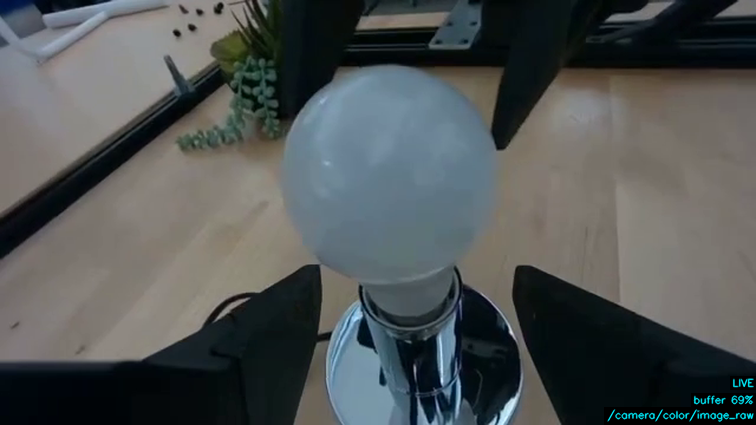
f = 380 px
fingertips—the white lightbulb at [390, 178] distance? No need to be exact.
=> around 0.04 m
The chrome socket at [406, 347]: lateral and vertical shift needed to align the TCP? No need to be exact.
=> left 0.00 m, then down 0.04 m
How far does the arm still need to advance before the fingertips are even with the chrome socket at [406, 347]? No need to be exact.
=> around 0.03 m
